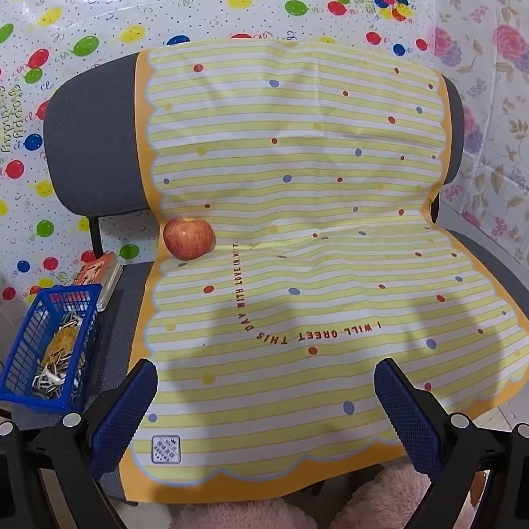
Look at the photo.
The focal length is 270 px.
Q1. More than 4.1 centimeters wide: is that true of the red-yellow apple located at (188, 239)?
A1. Yep.

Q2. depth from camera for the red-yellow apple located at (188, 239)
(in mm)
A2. Approx. 408 millimeters.

